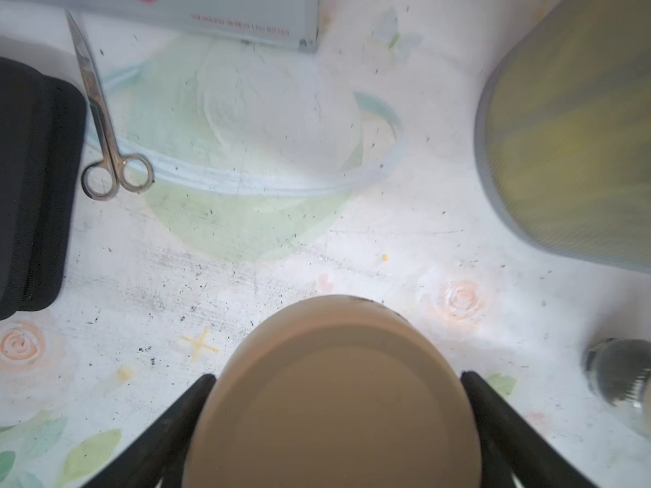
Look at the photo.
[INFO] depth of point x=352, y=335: 2.8 in
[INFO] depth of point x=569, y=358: 10.3 in
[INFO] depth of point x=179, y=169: 9.1 in
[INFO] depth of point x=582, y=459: 10.6 in
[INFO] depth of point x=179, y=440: 3.0 in
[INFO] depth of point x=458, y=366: 10.0 in
